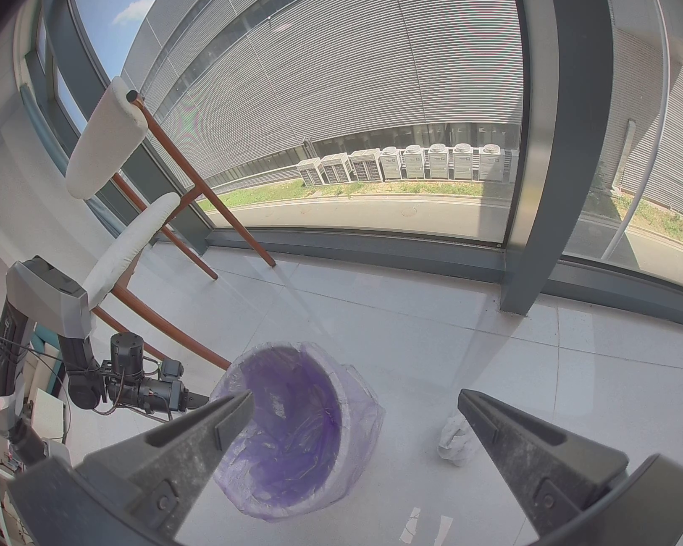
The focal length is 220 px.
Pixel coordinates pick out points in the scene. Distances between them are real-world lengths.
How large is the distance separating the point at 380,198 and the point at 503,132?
0.330m

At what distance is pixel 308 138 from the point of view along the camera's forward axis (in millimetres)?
507

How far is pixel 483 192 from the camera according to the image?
1.326 ft

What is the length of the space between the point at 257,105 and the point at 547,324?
87.7 centimetres

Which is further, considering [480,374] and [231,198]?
[231,198]

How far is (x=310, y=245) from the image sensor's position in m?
0.734

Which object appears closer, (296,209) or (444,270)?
(444,270)

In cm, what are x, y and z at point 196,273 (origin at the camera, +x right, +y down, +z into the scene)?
(-77.7, -0.6, 105.9)

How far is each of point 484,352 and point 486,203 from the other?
1.074 feet

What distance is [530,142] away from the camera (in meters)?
0.249

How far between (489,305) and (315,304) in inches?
18.25

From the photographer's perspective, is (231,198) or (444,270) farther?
(231,198)

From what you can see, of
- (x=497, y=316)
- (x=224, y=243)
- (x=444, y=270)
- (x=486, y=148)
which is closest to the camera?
(x=486, y=148)

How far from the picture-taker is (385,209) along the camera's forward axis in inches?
22.97

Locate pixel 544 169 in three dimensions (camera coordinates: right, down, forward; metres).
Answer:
(0.256, -0.140, 0.197)

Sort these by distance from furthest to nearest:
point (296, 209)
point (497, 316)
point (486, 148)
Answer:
point (296, 209) > point (497, 316) > point (486, 148)

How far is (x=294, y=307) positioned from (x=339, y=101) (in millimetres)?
548

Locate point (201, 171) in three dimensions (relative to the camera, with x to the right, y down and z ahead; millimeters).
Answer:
(-590, -431, 793)

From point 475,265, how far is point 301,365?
17.29 inches

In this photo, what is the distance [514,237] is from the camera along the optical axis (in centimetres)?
37.0

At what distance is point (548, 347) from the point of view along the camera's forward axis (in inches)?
12.86

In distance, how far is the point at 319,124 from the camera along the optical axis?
0.463 m

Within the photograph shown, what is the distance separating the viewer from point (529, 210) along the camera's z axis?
0.270 m
